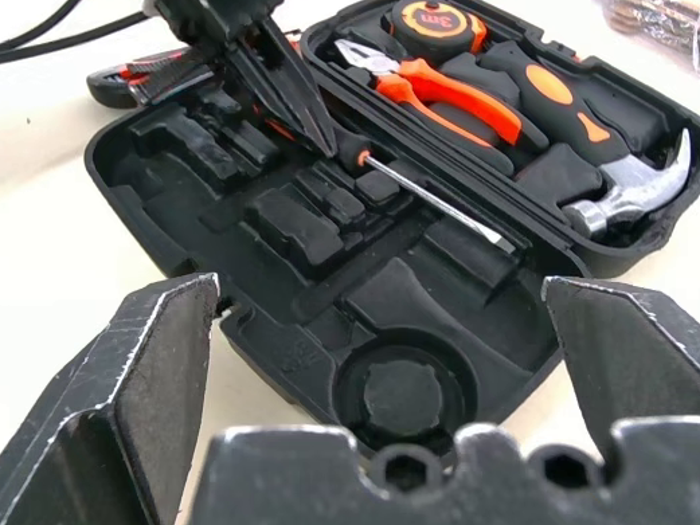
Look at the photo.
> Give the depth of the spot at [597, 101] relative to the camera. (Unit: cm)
Somewhere near 33.2 cm.
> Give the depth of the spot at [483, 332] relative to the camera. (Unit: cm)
Somewhere near 23.1 cm.
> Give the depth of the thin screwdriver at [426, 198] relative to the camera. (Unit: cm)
Somewhere near 27.3 cm.
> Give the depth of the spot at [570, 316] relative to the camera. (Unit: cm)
Somewhere near 9.4 cm.
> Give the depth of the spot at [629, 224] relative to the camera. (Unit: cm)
Somewhere near 27.8 cm.
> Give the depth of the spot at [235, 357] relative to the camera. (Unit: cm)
Somewhere near 24.1 cm.
